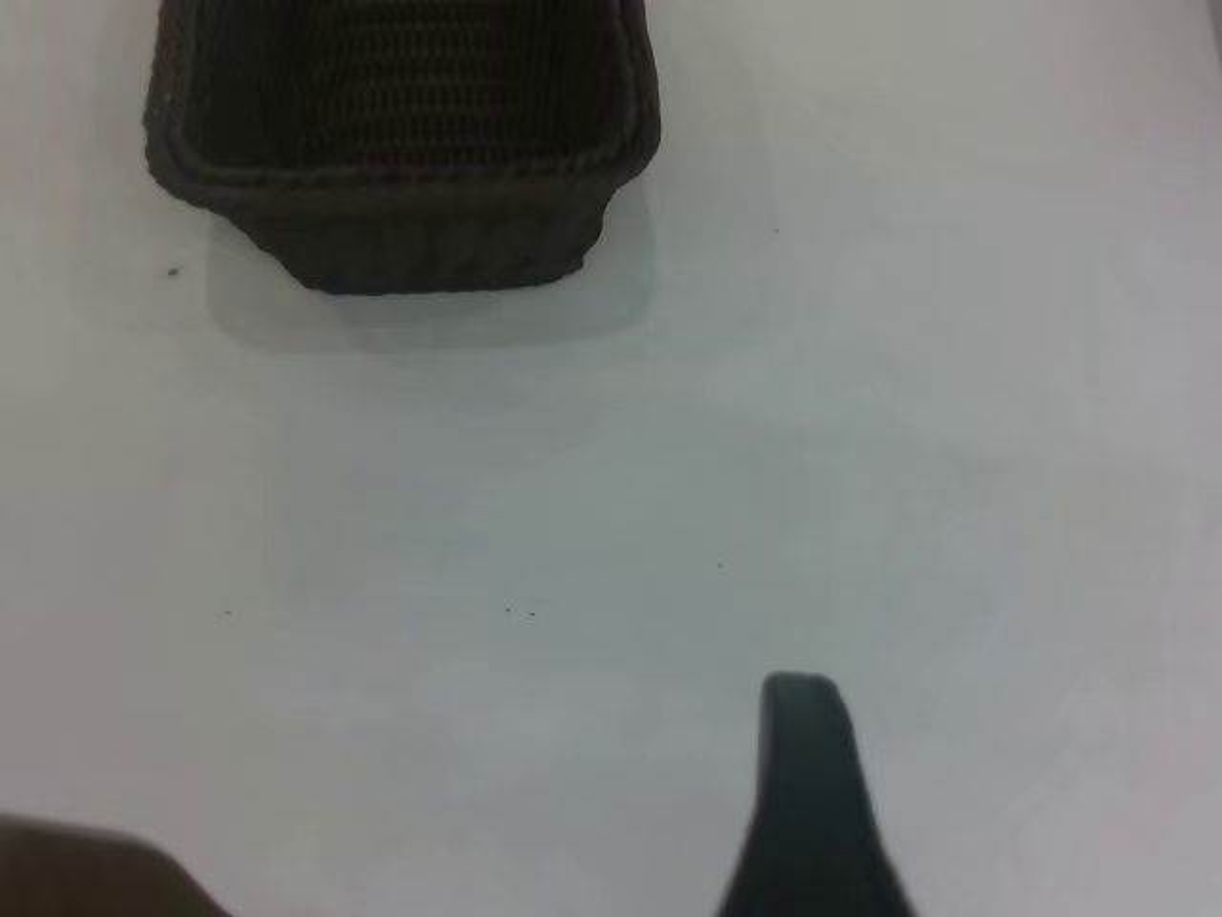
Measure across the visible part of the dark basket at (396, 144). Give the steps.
Real size ~ 18.9 cm
Edges: (147, 147), (657, 147)
Apparent size = 657 - 147 = 510 px
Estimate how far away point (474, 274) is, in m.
0.513
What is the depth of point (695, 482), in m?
0.490
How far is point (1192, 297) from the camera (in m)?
0.557
